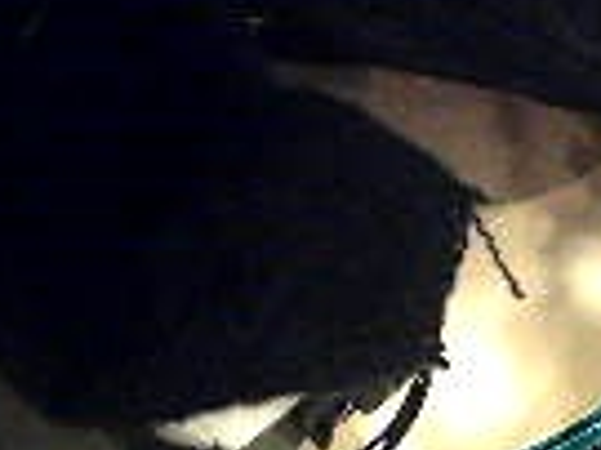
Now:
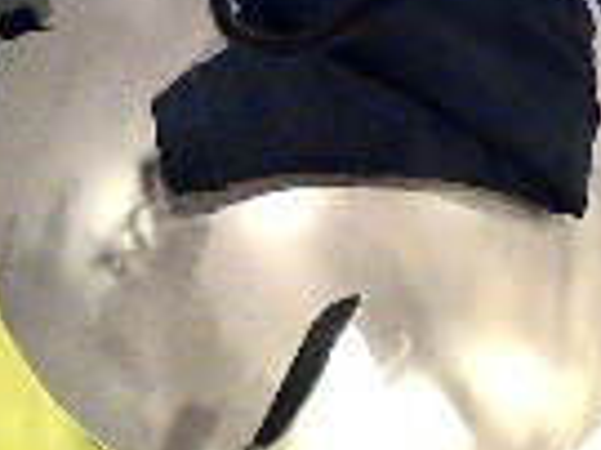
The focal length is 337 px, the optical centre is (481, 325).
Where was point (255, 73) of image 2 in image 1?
moved
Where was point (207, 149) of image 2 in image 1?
moved
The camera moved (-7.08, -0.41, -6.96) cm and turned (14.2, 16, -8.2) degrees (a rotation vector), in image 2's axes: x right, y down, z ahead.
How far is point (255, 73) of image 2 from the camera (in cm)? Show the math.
Match in image 1: it moved, so can't triangulate
Depth by eye ≈ 11.1 cm
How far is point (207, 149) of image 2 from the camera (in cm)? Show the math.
Match in image 1: it moved, so can't triangulate
Depth by eye ≈ 11.2 cm
